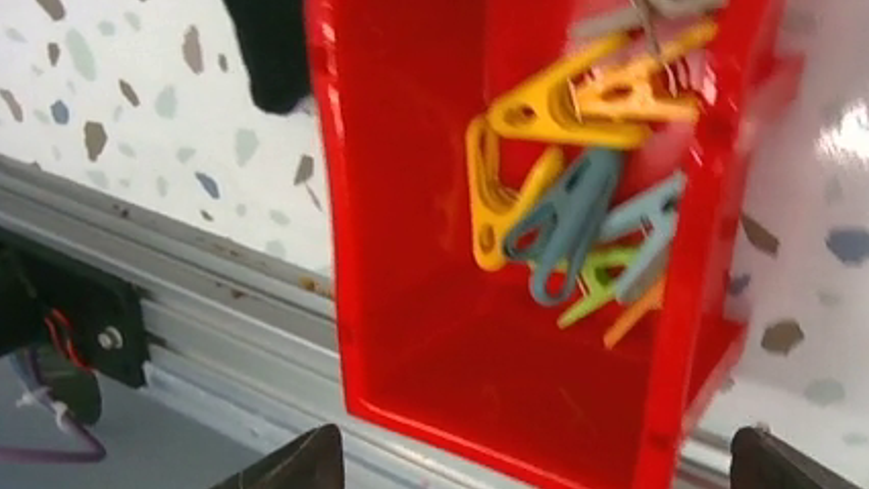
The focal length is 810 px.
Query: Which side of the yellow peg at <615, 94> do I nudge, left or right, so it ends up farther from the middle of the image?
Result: Left.
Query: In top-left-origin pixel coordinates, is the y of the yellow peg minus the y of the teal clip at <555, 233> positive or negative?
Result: Negative.
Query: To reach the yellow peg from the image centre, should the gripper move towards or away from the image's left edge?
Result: Away from.
